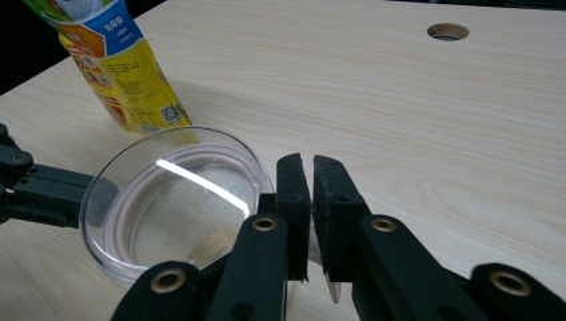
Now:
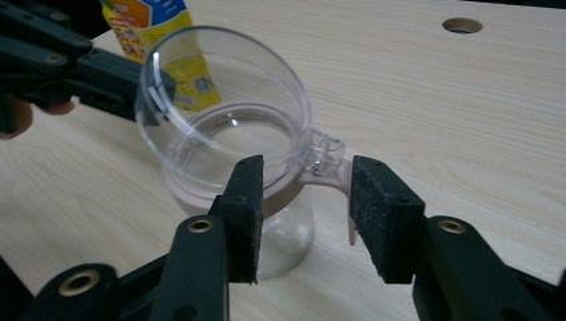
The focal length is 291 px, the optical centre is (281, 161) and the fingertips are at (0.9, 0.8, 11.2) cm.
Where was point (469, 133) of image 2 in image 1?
[461, 154]
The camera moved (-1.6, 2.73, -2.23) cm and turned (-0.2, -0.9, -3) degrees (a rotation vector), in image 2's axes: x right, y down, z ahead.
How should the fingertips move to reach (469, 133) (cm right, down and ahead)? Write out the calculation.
Same point in image 1: (461, 154)
Lens distortion: small
Without the rotation = (461, 154) rotated by (0.2, 0.9, 3) degrees = (468, 163)
Disparity in y = 163 - 133 = 30 px
Pixels from centre = 163 - 161 = 2 px
Depth = (focal length * move down - pixels from centre * move ahead) / disparity = (291 * 2.73 - 2 * (-2.23)) / 30 = (794.43 - (-4.46)) / 30 = 798.89 / 30 = 26.6 cm
Right of the camera = (x - centre x) * depth / focal length = (469 - 281) * 26.6 / 291 = 17.2 cm
Down from the camera = (y - centre y) * depth / focal length = (133 - 161) * 26.6 / 291 = -2.6 cm
Offset = (right, down, depth) - fingertips = (17.2, -2.6, 26.6) - (0.9, 0.8, 11.2) = (16.3, -3.4, 15.4) cm
Is that point where the fingertips would close? no
